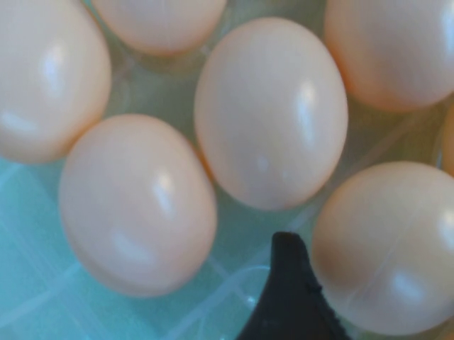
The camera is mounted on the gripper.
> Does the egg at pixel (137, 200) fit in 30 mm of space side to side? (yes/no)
No
